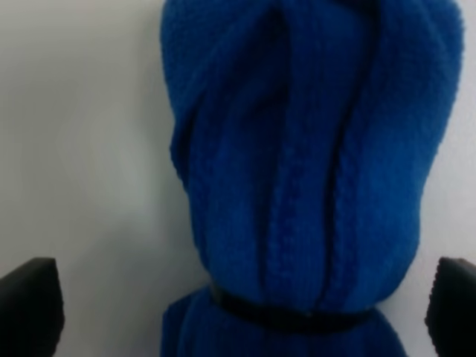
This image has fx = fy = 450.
The lateral move that lines the hand up with the cloth located at [313, 170] is 1.1 cm to the right.
The depth of the cloth located at [313, 170] is 8.9 cm.
